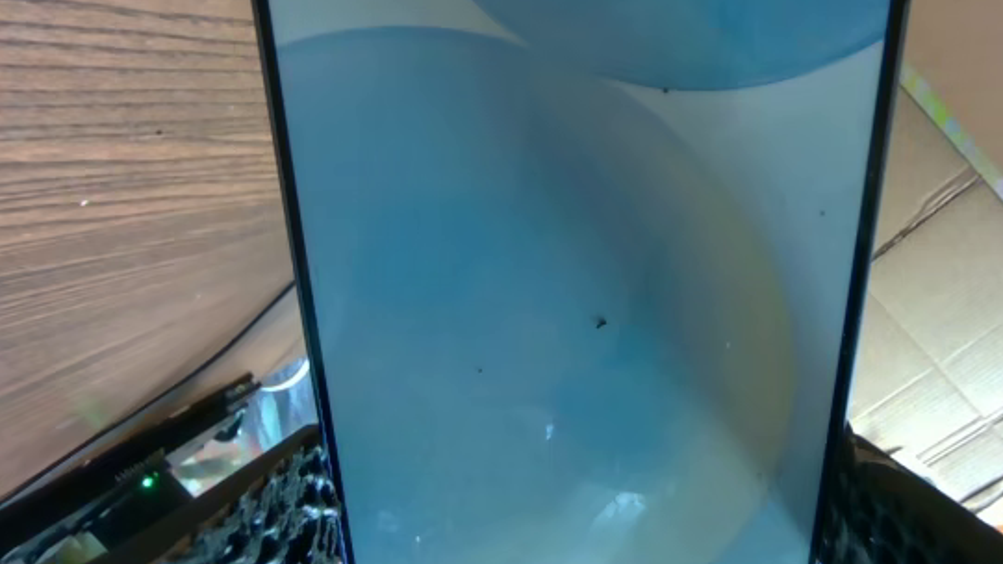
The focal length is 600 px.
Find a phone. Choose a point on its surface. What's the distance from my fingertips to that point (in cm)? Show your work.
Where the fingertips would meet: at (585, 457), depth ~ 9.5 cm
Phone: at (583, 86), depth ~ 7.0 cm
Forward = object depth - fingertip depth = 7.0 - 9.5 = -2.5 cm
Right of the fingertips ~ 0.0 cm
Down from the fingertips ~ -5.2 cm
Straight-line distance = sqrt(forward**2 + right**2 + down**2) = sqrt((-2.5)**2 + 0.0**2 + (-5.2)**2) = 5.8 cm
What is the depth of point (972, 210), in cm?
82.1
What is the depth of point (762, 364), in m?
0.079
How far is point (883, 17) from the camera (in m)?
0.065
